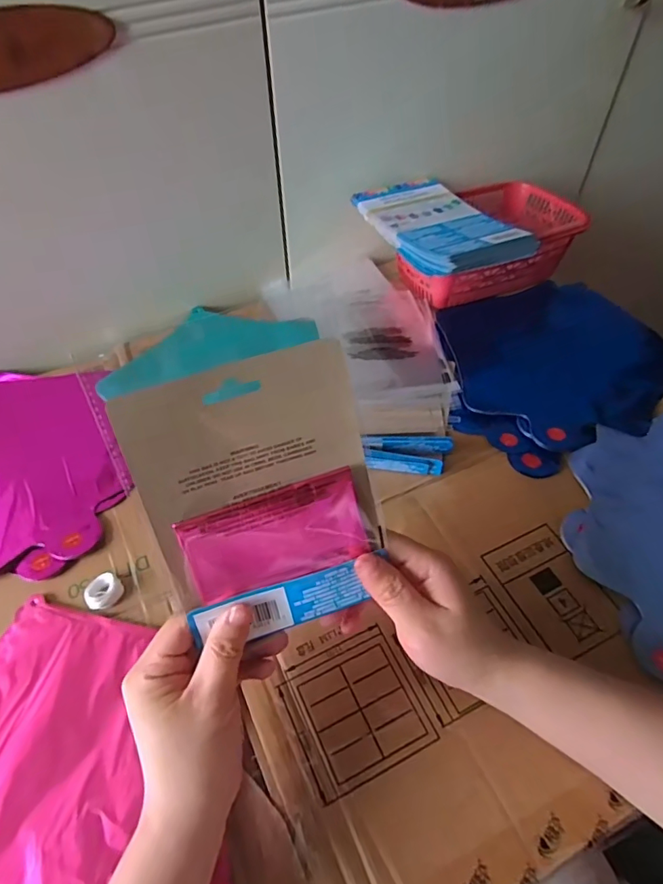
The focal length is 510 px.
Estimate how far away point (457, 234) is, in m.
0.540
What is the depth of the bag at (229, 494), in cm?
25.8
